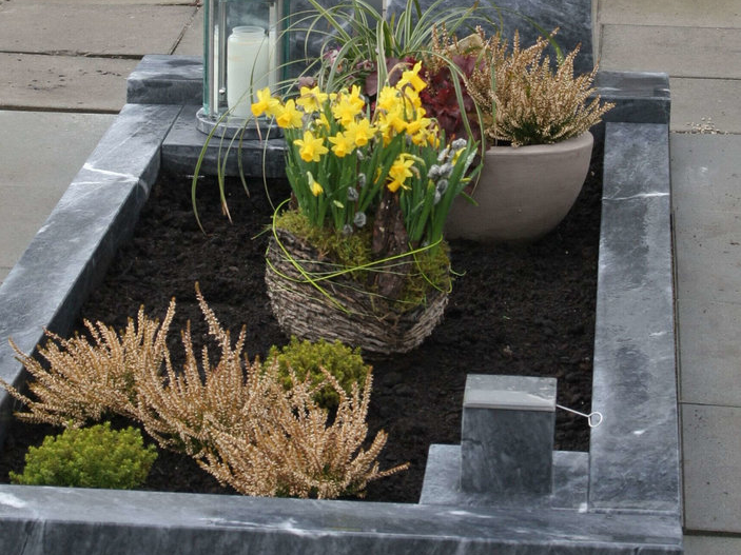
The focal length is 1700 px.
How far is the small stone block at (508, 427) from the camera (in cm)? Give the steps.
Endpoints: (508, 375), (508, 496)
Actual size: about 25.5 cm
Apparent size = 496 - 375 = 121 px
Depth = focal length * actual size / apparent size = 1700 * 25.5 / 121 = 358.3 cm
